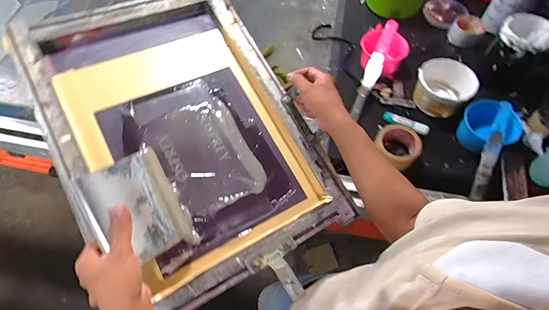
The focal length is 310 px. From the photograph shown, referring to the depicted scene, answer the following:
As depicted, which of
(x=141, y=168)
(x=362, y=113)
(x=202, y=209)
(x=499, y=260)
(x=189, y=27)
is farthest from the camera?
(x=362, y=113)

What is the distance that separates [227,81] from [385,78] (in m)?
0.449

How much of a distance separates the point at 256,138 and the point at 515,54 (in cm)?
62.8

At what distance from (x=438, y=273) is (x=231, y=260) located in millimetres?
318

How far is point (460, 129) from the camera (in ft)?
2.324

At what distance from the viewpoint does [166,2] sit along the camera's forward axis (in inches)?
24.77

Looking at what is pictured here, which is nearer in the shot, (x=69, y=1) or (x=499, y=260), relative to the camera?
(x=499, y=260)

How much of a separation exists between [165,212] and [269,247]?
0.546 feet

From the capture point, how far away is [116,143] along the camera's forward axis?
529mm

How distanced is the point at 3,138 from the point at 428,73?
1.081 meters

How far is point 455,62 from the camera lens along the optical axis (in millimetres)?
743

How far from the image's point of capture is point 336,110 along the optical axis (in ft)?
1.688

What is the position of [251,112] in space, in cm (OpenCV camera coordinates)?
(-4.5, -8.1, 60.9)

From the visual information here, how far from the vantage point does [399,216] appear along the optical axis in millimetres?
474

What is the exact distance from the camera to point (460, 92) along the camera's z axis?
2.604 ft

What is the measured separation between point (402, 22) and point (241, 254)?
870mm

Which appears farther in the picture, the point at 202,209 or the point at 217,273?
the point at 202,209

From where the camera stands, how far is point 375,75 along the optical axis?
2.716 ft

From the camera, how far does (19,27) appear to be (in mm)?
542

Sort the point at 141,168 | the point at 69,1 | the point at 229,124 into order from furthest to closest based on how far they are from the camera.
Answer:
the point at 69,1
the point at 229,124
the point at 141,168

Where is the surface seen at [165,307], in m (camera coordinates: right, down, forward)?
(-0.151, 0.211, 0.437)

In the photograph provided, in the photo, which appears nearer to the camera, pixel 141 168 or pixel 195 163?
pixel 141 168

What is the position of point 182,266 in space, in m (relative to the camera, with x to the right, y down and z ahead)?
(-0.140, 0.169, 0.480)
